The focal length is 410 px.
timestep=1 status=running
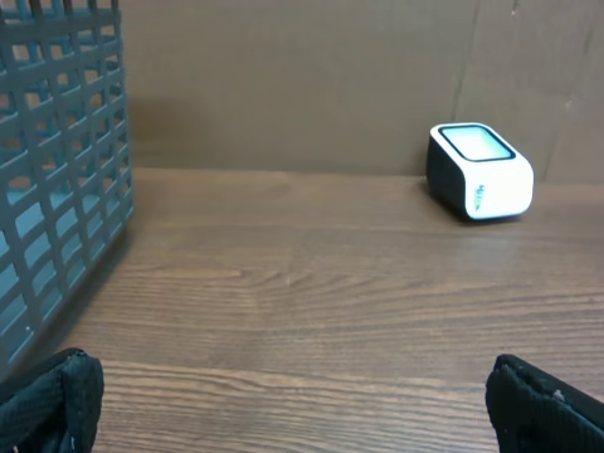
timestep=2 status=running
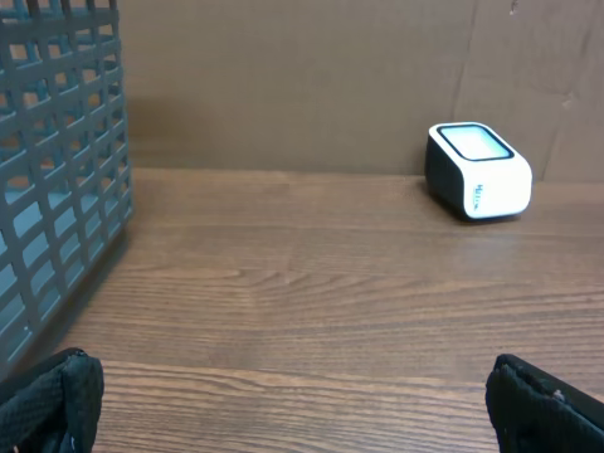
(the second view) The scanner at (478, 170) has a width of 5 inches.
